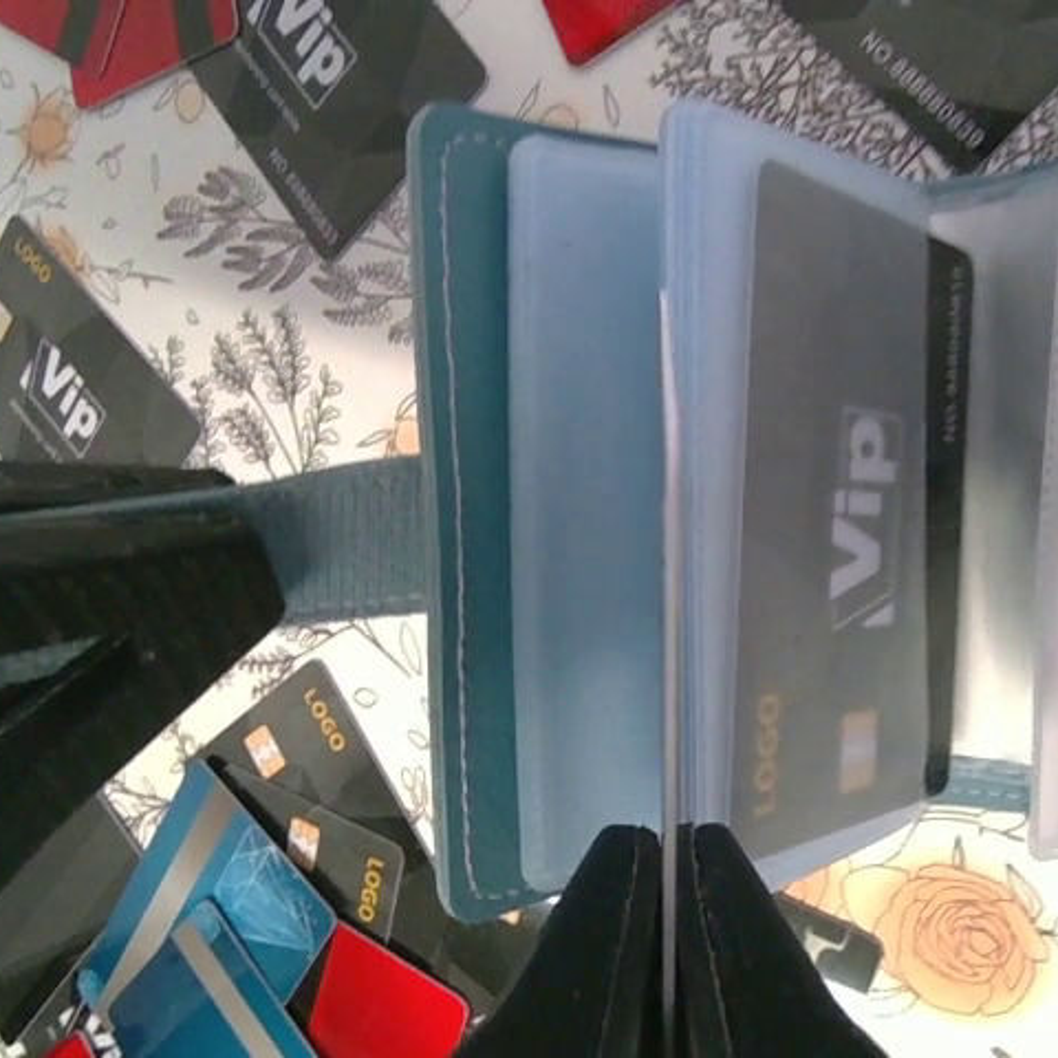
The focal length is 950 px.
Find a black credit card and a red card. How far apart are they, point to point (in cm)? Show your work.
Black credit card: at (845, 695), depth ≈ 12.8 cm
Red card: at (384, 1015), depth ≈ 20.8 cm
Offset across the image ≈ 12.0 cm
Depth offset = 20.8 - 12.8 = 8.0 cm
Total distance = √(offset across the image² + depth offset²) = √(12.0² + 8.0²) = 14.4 cm
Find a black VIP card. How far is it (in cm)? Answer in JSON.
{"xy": [67, 397], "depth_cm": 23.8}
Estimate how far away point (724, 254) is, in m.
0.104
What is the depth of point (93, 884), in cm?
24.5
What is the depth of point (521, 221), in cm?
11.1
